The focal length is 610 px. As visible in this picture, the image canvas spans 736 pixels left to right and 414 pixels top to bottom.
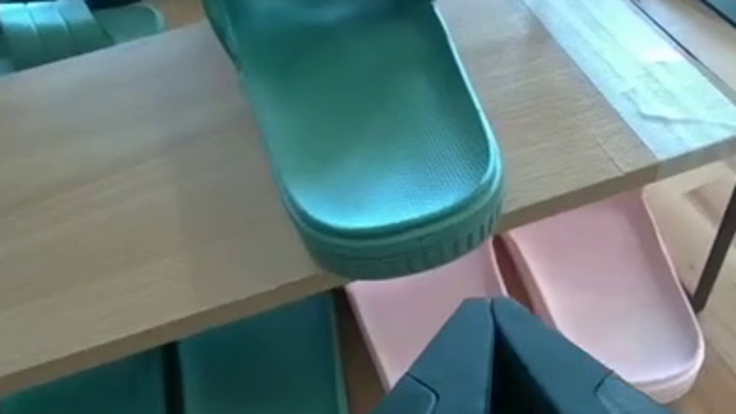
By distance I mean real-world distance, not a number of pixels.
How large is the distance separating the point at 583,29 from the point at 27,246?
268 mm

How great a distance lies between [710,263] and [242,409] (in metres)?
0.258

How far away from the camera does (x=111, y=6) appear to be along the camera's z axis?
27.30 inches

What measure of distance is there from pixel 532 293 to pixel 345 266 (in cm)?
17.3

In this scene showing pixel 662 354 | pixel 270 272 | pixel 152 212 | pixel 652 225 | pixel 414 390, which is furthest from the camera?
pixel 652 225

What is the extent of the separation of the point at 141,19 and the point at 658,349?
54.6cm

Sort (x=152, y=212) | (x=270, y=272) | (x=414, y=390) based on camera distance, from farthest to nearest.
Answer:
(x=152, y=212)
(x=270, y=272)
(x=414, y=390)

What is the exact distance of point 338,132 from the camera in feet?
0.772

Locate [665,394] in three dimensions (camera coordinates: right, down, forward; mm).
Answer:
(153, 96, 293)

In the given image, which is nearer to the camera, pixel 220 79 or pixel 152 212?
pixel 152 212

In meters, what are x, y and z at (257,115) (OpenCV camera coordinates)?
(-0.043, -0.036, 0.248)

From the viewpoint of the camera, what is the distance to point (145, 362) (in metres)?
0.355

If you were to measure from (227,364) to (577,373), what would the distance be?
0.299 m

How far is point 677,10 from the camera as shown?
52.6 cm

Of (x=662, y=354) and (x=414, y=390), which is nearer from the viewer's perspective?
(x=414, y=390)

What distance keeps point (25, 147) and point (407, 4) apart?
0.628ft

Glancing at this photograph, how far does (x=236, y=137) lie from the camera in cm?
28.1

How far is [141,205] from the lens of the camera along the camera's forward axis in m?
0.262

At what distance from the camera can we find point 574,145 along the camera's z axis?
248 mm

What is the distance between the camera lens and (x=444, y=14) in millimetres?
325

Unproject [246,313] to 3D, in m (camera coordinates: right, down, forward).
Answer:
(-0.043, 0.038, 0.224)

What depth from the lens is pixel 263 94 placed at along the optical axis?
257 millimetres
